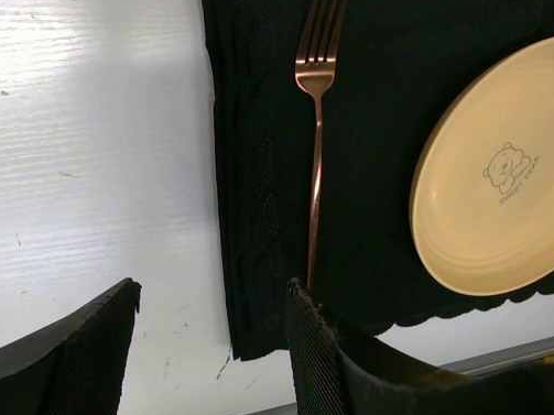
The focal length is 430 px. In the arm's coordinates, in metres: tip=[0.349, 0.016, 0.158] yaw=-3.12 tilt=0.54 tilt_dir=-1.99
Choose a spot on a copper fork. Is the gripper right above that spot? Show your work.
Copper fork: pixel (315, 65)
Where the gripper would land: (161, 176)
Error right in the picture ≈ 0.096 m
Error up in the picture ≈ 0.067 m
Picture right, in the arm's axes = (cos(yaw), sin(yaw)) = (cos(-3.12), sin(-3.12)) = (-1.000, -0.022)
Picture up, in the arm's axes = (-sin(yaw), cos(yaw)) = (0.022, -1.000)
Move = error right × picture right + error up × picture up = 0.096 × (-1.000, -0.022) + 0.067 × (0.022, -1.000) = (-0.095, -0.069) m
New position = tip + move = (0.349, 0.016) + (-0.095, -0.069) = (0.254, -0.053) m
Distance to move = √((-0.095)² + (-0.069)²) = 0.117 m
Lined up (within 0.02 m)? 0.117 ≥ 0.02, so no
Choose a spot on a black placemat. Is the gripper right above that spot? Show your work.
Black placemat: pixel (422, 30)
Where the gripper would land: (161, 176)
Error right in the picture ≈ 0.170 m
Error up in the picture ≈ 0.088 m
Picture right, in the arm's axes = (cos(yaw), sin(yaw)) = (cos(-3.12), sin(-3.12)) = (-1.000, -0.022)
Picture up, in the arm's axes = (-sin(yaw), cos(yaw)) = (0.022, -1.000)
Move = error right × picture right + error up × picture up = 0.170 × (-1.000, -0.022) + 0.088 × (0.022, -1.000) = (-0.168, -0.092) m
New position = tip + move = (0.349, 0.016) + (-0.168, -0.092) = (0.181, -0.076) m
Distance to move = √((-0.168)² + (-0.092)²) = 0.192 m
Lined up (within 0.02 m)? 0.192 ≥ 0.02, so no
